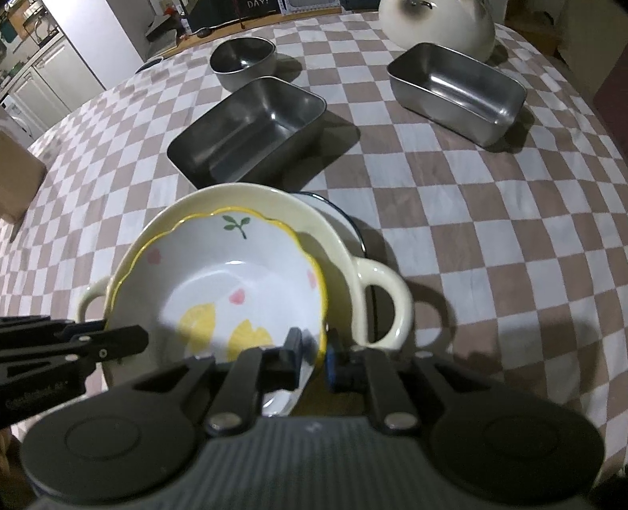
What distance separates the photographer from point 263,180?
248 mm

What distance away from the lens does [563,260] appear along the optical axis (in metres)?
0.192

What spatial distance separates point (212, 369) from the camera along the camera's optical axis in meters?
0.080

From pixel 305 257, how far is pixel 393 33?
1.264ft

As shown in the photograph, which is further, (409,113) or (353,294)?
(409,113)

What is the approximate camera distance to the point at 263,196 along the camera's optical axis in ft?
0.563

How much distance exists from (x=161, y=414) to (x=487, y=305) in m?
0.216

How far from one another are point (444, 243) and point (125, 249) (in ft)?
1.008

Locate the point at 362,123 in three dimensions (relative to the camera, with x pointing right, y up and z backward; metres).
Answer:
(0.049, 0.135, -0.281)

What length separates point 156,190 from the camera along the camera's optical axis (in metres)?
0.292

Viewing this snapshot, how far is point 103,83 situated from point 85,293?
2.441m

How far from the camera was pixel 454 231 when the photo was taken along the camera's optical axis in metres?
0.220

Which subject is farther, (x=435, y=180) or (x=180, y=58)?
(x=180, y=58)

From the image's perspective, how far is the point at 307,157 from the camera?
271mm

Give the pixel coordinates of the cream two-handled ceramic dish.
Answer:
(377, 300)

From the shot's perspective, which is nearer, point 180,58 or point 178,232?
point 178,232

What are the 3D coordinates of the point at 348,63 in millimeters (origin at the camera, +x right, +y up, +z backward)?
(45, 252, -330)

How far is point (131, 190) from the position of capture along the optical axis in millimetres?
302
